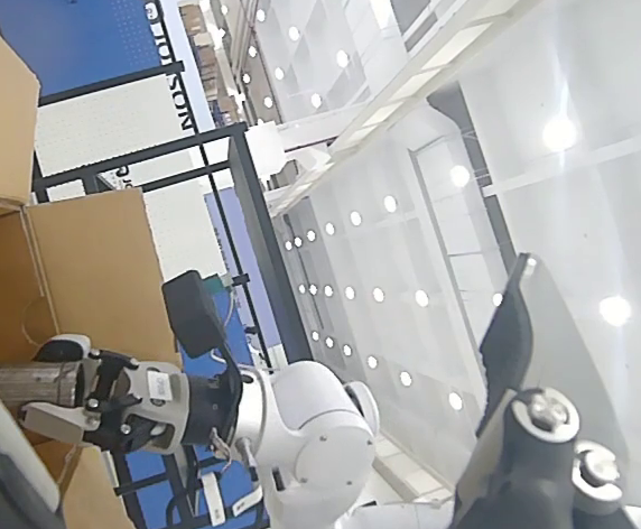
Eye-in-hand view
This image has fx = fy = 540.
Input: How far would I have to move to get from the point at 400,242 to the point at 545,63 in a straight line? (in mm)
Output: 2544 millimetres.
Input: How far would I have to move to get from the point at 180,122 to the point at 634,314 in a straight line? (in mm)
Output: 4038 millimetres.
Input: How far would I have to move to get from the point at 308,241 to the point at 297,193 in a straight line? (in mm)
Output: 671 millimetres.
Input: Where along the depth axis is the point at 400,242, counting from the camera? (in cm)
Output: 676.4 centimetres.
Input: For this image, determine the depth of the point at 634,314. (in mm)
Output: 4794 millimetres.
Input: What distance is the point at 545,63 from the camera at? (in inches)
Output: 202.5 inches.
